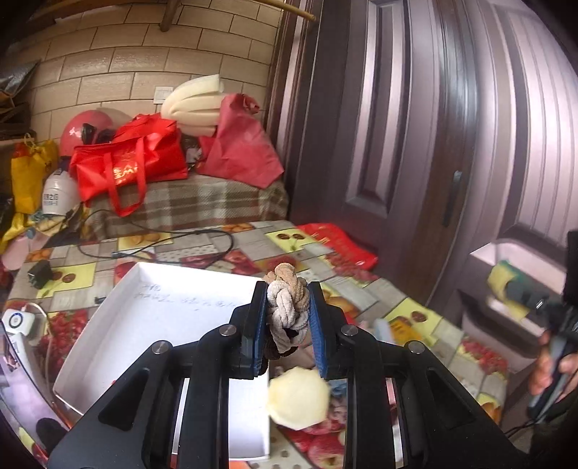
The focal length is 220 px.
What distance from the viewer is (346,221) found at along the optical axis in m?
0.885

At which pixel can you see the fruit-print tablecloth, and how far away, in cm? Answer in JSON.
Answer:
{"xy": [408, 314], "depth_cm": 38.2}

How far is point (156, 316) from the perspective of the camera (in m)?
0.293

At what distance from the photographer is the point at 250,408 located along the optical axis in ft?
0.643

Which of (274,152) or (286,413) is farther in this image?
(274,152)

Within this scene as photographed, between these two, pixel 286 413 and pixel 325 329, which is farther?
pixel 286 413

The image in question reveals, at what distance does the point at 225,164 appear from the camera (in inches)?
27.12

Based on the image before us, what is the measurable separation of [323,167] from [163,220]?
0.648m

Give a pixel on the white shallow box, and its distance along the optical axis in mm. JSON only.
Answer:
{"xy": [155, 324], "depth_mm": 276}

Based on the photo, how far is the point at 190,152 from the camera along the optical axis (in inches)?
30.02

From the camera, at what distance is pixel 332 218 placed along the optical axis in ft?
3.100

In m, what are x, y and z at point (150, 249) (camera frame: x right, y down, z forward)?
(-0.332, 0.032, 0.476)

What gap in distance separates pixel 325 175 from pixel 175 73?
2.711 feet

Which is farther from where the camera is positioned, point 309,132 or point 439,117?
point 309,132

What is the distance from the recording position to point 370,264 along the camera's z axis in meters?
0.758

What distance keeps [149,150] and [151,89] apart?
0.440 meters

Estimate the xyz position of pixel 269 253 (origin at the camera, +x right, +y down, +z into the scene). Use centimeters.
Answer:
(-4.0, 4.2, 54.9)

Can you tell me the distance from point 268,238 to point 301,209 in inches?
12.92

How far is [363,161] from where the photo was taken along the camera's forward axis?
0.780 metres
